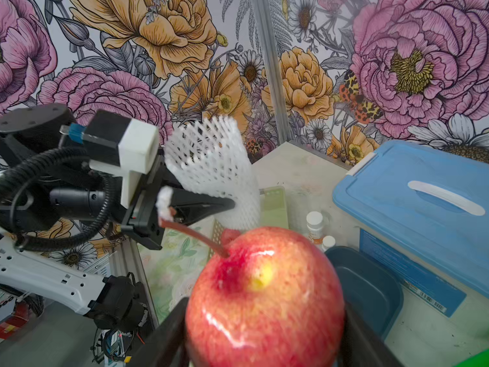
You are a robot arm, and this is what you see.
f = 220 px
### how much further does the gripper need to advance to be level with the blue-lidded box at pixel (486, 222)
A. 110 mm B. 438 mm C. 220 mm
C

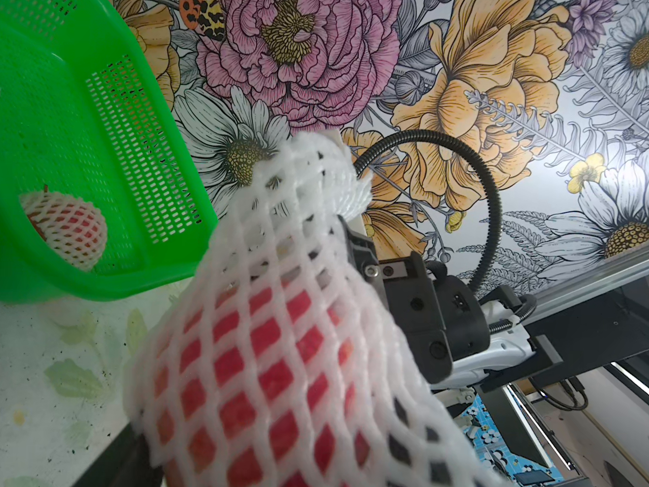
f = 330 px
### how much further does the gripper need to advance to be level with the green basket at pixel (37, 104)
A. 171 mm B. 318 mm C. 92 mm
B

